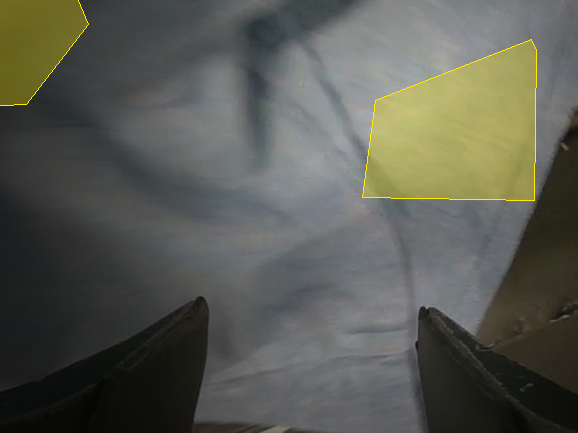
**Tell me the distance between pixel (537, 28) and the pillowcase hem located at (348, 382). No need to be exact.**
Estimated: 145 mm.

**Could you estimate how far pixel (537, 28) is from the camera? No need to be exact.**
157 mm.

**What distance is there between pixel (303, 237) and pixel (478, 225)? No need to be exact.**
roughly 63 mm

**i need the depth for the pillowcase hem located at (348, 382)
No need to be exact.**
Depth: 202 mm.

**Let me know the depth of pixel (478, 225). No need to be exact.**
Looks like 176 mm.

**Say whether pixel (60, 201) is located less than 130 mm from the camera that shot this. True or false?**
false

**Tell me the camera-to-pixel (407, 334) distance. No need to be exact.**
It's 192 mm away.

